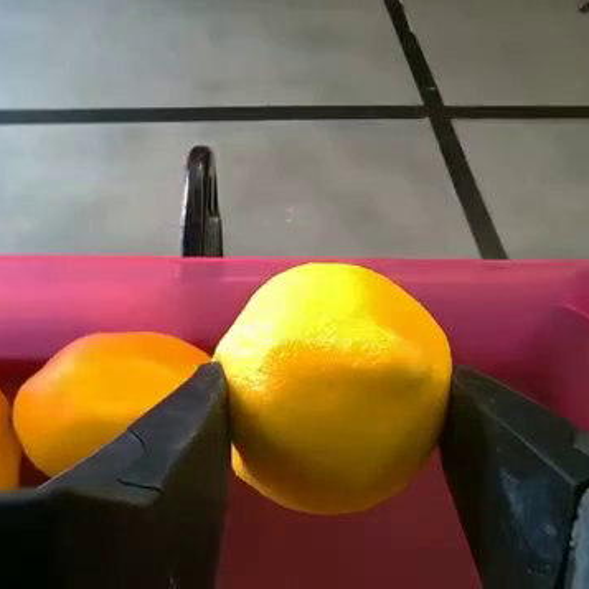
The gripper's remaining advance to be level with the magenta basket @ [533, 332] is 8.2 centimeters.
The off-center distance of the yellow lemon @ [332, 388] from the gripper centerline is 0.4 centimeters to the left.
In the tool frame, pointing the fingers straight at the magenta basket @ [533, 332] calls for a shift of 7.6 centimeters to the right and 2.6 centimeters down.
